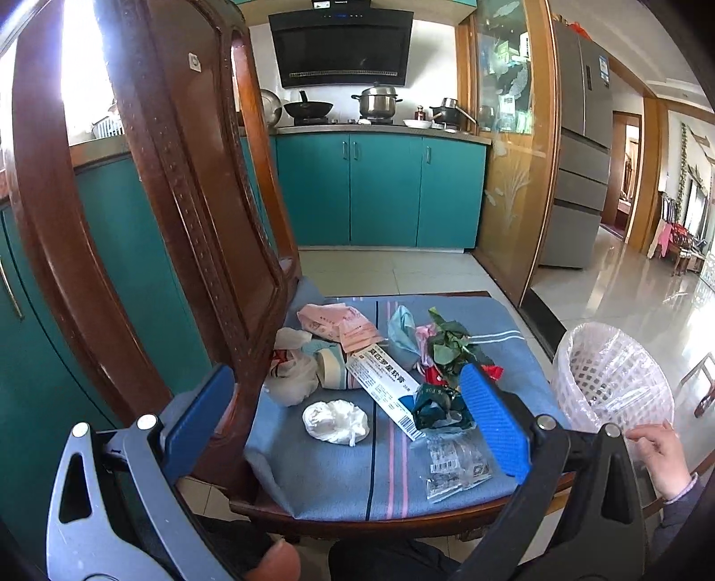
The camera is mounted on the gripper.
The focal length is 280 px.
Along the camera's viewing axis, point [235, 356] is 24.3 centimeters out.
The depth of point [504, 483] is 20.0 centimeters.
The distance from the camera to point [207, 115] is 22.4 centimeters.
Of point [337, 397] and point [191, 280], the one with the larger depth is point [337, 397].
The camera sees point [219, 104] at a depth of 24.8 centimeters.
